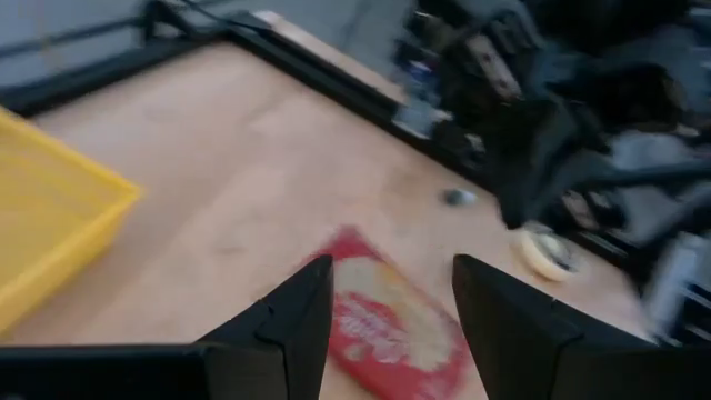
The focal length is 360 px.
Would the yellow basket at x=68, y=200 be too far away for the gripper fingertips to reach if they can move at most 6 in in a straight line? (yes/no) yes
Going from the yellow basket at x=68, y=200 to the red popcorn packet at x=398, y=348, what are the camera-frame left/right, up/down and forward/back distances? right by 9.2 in, down by 4.6 in, forward by 1.5 in
